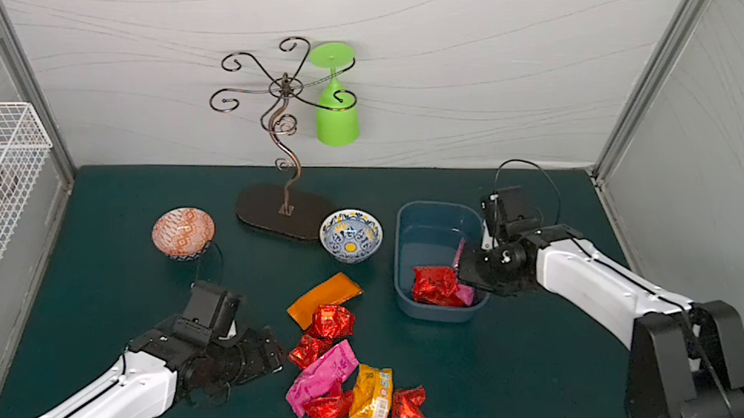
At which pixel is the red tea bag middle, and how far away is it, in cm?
(309, 347), 94.2 cm
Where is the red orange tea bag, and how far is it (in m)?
(331, 320), 0.968 m
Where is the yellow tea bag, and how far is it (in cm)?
(372, 396), 87.9 cm
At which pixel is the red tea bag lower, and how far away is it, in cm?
(329, 410), 86.5 cm
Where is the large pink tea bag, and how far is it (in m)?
(335, 366), 0.907 m
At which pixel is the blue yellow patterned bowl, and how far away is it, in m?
(350, 235), 1.120 m
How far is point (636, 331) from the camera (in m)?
0.513
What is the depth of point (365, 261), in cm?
106.3
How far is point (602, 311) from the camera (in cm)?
58.8
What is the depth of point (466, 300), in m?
1.003
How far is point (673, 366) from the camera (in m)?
0.492
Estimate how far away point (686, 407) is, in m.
0.492
